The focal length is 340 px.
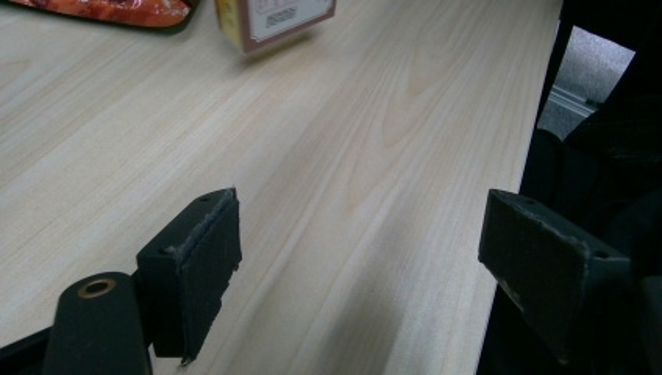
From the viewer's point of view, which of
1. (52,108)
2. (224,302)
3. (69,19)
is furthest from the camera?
(69,19)

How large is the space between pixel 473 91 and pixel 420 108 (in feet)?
0.132

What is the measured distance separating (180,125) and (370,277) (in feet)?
0.359

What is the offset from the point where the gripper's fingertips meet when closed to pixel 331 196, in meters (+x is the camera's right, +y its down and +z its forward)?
(-0.009, -0.004, 0.038)

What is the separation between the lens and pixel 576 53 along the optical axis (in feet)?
4.204

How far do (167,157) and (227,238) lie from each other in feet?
0.270

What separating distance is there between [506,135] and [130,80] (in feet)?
0.650

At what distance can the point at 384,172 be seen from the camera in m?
0.162

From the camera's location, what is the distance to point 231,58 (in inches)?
7.19

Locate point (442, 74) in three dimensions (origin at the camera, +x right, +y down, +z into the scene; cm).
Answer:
(6.7, -6.8, 20.3)

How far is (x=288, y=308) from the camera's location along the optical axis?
0.126 meters

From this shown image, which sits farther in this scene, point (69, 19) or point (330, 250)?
point (69, 19)

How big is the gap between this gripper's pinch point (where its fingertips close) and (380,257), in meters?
0.036

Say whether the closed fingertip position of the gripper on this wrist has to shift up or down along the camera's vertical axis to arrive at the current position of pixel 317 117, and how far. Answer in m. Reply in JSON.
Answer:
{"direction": "up", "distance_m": 0.043}

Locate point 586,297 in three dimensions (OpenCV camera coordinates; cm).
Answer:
(4.8, 2.1, 6.4)

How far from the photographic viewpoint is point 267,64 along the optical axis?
184 mm

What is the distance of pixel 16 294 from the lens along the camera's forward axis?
0.114m

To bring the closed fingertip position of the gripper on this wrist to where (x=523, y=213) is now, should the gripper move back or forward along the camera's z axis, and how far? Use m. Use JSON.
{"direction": "back", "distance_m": 0.033}

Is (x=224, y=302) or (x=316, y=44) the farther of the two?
(x=316, y=44)

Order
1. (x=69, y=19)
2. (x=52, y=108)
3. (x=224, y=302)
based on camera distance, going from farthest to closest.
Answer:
(x=69, y=19) → (x=52, y=108) → (x=224, y=302)

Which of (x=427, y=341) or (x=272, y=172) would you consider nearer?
(x=427, y=341)

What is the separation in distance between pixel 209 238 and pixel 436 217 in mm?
109

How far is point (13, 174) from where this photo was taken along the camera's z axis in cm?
13.4

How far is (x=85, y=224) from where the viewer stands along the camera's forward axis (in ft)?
0.423

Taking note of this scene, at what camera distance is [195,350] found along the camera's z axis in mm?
69

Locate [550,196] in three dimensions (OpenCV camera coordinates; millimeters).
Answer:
(159, 6, 244)
